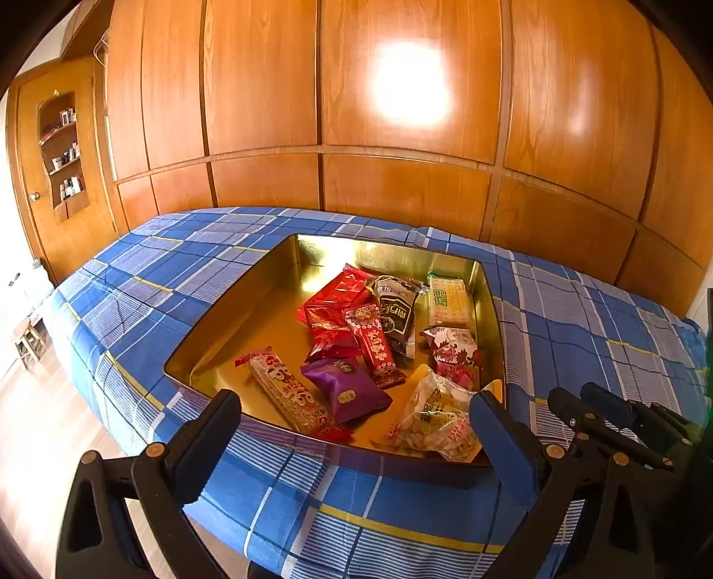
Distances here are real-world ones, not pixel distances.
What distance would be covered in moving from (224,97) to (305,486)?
83.7 centimetres

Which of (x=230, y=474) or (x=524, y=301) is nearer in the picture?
(x=230, y=474)

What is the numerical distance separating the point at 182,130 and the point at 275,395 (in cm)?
88.2

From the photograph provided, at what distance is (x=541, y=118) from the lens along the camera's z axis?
13.10 inches

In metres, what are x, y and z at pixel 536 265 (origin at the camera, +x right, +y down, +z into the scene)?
(0.362, -0.090, 0.452)

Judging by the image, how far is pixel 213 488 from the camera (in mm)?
166

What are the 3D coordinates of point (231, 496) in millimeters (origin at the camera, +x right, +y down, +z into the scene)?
(-97, 147, 164)

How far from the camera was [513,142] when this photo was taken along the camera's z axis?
0.392 meters

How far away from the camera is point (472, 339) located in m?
0.246

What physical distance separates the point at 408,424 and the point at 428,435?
17 millimetres

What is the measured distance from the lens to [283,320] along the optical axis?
322 mm

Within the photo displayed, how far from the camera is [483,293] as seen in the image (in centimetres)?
30.1

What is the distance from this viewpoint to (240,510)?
15.6 centimetres

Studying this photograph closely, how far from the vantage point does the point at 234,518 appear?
0.495ft

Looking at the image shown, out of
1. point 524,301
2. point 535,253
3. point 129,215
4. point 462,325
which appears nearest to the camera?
point 462,325

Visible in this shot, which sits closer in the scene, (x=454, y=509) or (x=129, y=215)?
(x=454, y=509)

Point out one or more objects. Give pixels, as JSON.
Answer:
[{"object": "door niche", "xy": [67, 156]}]

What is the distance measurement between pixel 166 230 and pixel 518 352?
32.55 inches
